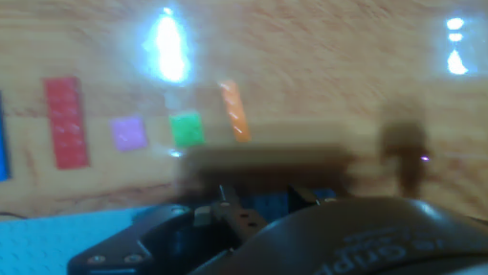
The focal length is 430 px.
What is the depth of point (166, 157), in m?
0.241
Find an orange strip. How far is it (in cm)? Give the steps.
Position in the image: (230, 91)
Edge pixels: (227, 81), (243, 142)
Size in the image = sqrt((243 - 227)^2 + (142 - 81)^2) = 63 px
Actual size: about 3.5 cm
Depth = focal length * actual size / size in the image = 430 * 3.5 / 63 = 23.9 cm
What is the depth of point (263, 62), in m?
0.242
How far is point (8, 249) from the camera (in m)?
0.235
